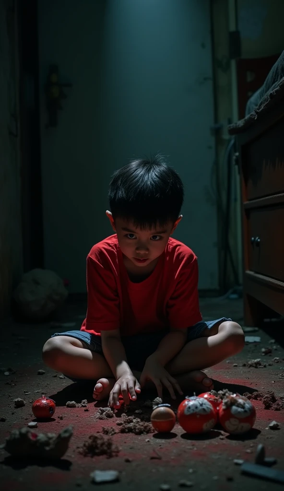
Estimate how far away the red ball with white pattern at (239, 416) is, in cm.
123.3
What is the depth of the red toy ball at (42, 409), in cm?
143.8
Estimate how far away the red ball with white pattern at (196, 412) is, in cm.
124.0
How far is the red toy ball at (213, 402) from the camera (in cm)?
130.3
